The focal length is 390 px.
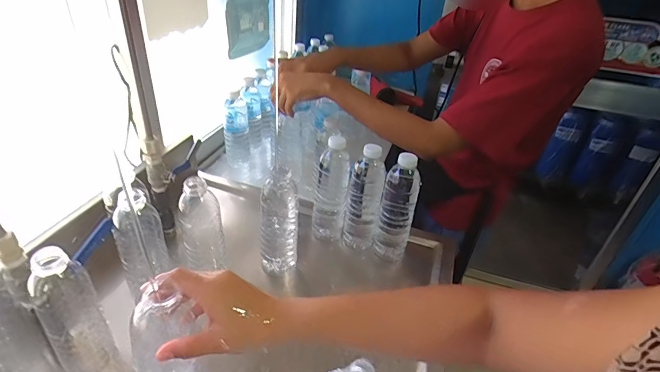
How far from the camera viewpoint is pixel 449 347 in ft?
1.242

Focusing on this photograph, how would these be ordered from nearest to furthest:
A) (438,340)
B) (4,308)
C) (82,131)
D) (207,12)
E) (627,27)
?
(438,340), (4,308), (82,131), (207,12), (627,27)

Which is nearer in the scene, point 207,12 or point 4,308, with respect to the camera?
point 4,308

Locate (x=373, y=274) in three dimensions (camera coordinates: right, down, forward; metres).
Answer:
(0.081, 0.165, 0.721)

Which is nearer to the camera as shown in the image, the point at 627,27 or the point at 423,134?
the point at 423,134

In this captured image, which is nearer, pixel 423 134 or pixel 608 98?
pixel 423 134

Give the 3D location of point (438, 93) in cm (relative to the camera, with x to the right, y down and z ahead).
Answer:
(45.6, -38.6, 162.4)

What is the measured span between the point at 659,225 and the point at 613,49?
706mm

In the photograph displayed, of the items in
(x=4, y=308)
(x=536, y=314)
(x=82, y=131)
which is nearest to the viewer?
(x=536, y=314)

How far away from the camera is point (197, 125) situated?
3.196 feet

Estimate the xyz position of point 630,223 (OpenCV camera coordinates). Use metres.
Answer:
(1.206, 0.149, 1.555)

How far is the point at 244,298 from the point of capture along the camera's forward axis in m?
0.382

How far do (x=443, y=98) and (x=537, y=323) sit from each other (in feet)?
4.751

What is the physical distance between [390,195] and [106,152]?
0.554 m

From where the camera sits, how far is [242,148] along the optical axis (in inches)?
39.52

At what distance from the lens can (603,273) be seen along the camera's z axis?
5.694ft

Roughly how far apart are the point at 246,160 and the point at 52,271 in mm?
652

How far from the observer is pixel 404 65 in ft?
3.358

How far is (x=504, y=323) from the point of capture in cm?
35.0

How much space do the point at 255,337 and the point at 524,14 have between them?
0.799 meters

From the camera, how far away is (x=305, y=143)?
1144 millimetres

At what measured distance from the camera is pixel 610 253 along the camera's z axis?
1682 millimetres

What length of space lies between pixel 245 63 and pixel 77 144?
1.565 ft
